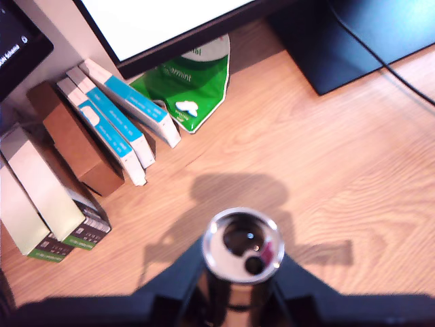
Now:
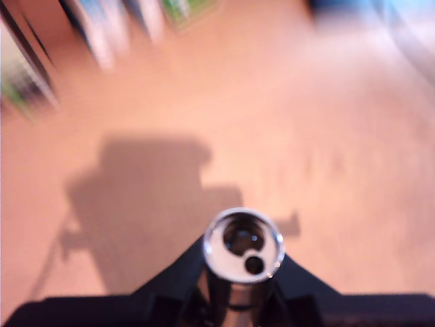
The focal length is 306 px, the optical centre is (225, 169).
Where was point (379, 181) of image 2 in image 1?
[417, 233]
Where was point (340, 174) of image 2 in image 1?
[372, 233]
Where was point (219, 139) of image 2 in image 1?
hidden
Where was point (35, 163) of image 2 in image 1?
[90, 282]
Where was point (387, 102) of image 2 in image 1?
[405, 145]
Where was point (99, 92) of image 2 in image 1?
[132, 203]
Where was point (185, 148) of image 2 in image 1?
hidden
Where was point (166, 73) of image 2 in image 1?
[185, 171]
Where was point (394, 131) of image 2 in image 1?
[420, 174]
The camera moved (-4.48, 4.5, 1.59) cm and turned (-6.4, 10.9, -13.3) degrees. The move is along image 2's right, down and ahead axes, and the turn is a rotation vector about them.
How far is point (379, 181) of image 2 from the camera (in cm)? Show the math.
Match in image 1: (417, 233)
Lens distortion: small
Corrected for the turn = (417, 233) rotated by (6.4, -10.9, 13.3) degrees = (328, 226)
Disparity in x = 328 - 379 = -51 px
Pixels from centre = 328 - 225 = 103 px
Depth = (focal length * move right - pixels from centre * move ahead) / disparity = (306 * (-4.48) - 103 * 1.59) / (-51) = (-1370.88 - 163.77) / (-51) = -1534.65 / (-51) = 30.1 cm
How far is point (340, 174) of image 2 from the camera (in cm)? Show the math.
Match in image 1: (372, 233)
Lens distortion: small
Corrected for the turn = (372, 233) rotated by (6.4, -10.9, 13.3) degrees = (291, 218)
Disparity in x = 291 - 340 = -49 px
Pixels from centre = 291 - 225 = 66 px
Depth = (focal length * move right - pixels from centre * move ahead) / disparity = (306 * (-4.48) - 66 * 1.59) / (-49) = (-1370.88 - 104.94) / (-49) = -1475.82 / (-49) = 30.1 cm
